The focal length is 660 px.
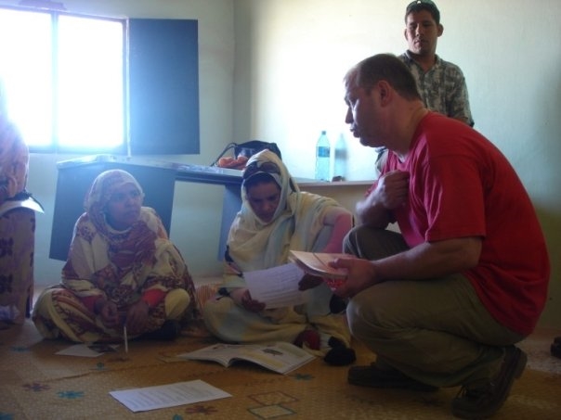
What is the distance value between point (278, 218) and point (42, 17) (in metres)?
2.76

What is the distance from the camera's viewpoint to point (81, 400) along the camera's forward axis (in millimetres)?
1788

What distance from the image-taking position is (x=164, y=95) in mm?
4871

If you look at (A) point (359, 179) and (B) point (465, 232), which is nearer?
(B) point (465, 232)

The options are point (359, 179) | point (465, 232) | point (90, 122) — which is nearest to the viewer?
point (465, 232)

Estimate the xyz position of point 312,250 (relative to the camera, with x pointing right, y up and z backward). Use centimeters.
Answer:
(12, -16, -251)

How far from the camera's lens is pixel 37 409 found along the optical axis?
1.70 metres

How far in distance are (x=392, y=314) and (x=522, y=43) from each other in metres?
1.92

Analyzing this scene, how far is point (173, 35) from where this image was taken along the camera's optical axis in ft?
16.0

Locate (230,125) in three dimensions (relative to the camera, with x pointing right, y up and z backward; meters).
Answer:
(-0.40, 0.67, -5.26)

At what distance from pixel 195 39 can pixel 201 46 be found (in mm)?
144

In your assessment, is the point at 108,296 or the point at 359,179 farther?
the point at 359,179

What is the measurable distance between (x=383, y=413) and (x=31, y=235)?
6.75 ft

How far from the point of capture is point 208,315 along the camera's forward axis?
2.60 metres

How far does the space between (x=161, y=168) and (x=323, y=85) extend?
1.32 meters

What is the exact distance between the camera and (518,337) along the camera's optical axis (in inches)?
65.4

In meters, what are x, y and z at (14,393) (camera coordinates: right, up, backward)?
(-0.74, -0.51, -1.84)

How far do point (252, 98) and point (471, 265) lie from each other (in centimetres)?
371

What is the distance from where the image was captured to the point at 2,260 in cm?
303

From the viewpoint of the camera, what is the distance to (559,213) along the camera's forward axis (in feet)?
9.56

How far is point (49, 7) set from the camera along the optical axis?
4.40 meters

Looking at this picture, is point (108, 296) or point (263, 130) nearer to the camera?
point (108, 296)

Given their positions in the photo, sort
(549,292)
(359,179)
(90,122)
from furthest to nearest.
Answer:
(90,122)
(359,179)
(549,292)
